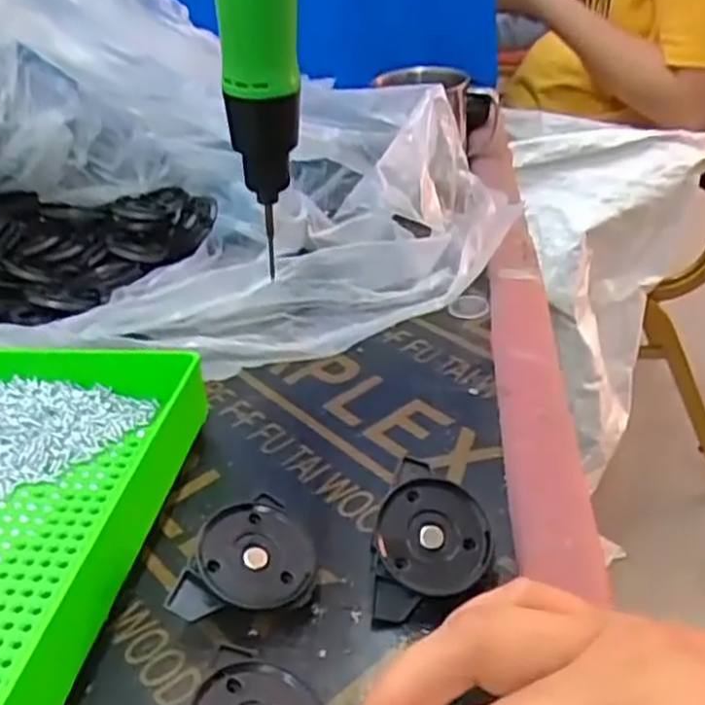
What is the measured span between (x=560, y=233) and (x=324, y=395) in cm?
47.8

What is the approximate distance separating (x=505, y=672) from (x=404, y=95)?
1.345 ft

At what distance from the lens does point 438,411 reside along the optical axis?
0.366m

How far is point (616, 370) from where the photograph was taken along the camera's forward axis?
0.947 meters

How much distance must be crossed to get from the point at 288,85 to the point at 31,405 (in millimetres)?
189

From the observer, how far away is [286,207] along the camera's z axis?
52.2cm

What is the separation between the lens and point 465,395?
1.229 feet

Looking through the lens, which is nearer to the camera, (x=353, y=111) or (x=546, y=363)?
(x=546, y=363)

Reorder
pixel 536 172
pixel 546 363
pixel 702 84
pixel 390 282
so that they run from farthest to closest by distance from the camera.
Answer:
pixel 702 84
pixel 536 172
pixel 390 282
pixel 546 363

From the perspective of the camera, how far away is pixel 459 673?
0.181 meters

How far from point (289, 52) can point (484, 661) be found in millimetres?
250

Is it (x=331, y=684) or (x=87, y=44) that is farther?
(x=87, y=44)

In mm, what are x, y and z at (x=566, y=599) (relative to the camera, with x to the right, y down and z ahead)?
(56, 64, 199)

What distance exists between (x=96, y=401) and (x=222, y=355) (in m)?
0.067

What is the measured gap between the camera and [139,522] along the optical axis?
1.045 feet

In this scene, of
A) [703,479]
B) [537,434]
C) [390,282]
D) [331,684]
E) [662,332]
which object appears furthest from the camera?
[703,479]

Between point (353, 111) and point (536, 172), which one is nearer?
point (353, 111)

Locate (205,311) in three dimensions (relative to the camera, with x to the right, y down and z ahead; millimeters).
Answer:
(-83, -23, 438)

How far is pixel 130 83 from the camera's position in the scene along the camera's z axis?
0.496m

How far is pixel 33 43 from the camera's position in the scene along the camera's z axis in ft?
1.524

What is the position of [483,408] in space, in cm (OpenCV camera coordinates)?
(6.2, 2.7, 36.6)

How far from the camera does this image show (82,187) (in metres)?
0.583

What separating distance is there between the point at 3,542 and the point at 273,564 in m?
0.113
